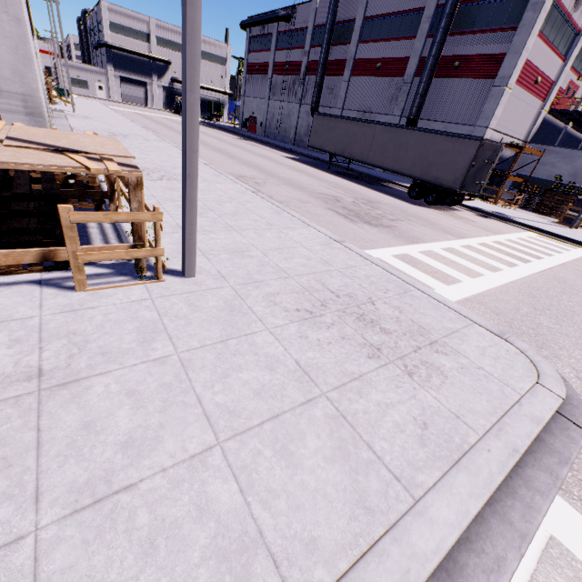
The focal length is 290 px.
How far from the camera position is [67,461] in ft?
7.41

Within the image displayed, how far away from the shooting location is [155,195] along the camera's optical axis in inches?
337

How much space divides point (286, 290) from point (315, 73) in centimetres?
3957

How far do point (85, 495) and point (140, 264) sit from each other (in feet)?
11.0

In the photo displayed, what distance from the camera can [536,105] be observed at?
961 inches

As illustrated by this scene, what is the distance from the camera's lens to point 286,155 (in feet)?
93.4

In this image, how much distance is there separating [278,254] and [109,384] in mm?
4297

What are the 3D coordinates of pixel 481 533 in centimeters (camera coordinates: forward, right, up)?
(254, 166, -211)

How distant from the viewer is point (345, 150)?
23312 millimetres

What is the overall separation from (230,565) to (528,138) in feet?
118

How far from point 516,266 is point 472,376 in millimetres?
8216

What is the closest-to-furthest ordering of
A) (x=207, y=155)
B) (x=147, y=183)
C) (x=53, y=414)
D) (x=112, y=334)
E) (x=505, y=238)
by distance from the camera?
(x=53, y=414) < (x=112, y=334) < (x=147, y=183) < (x=505, y=238) < (x=207, y=155)

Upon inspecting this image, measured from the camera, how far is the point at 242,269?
555 centimetres

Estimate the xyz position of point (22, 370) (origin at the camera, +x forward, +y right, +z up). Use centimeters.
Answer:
(286, -264, -78)

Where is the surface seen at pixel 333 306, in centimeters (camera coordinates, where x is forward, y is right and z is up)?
(501, 73, -26)

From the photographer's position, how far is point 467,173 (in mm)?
16203

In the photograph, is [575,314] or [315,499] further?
[575,314]

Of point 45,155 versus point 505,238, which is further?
point 505,238

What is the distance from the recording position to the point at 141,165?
459 inches

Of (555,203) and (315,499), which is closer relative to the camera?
(315,499)

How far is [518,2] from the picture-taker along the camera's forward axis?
63.6 feet

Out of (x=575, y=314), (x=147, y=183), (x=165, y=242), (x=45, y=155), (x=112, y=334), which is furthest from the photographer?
(x=147, y=183)

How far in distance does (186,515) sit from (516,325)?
702 centimetres
